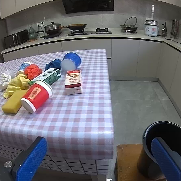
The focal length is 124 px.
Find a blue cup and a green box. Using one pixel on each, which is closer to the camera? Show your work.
Blue cup: at (71, 61), depth ≈ 44.9 cm
Green box: at (48, 75), depth ≈ 40.1 cm
Compare the depths: 40.1 < 44.9
Closer: green box
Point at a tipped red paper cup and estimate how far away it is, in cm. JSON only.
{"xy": [37, 94], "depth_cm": 30.0}
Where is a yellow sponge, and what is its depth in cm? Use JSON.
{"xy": [14, 102], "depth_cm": 31.5}
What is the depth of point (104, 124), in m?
0.272
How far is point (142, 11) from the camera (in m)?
1.721
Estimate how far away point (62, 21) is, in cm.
188.8
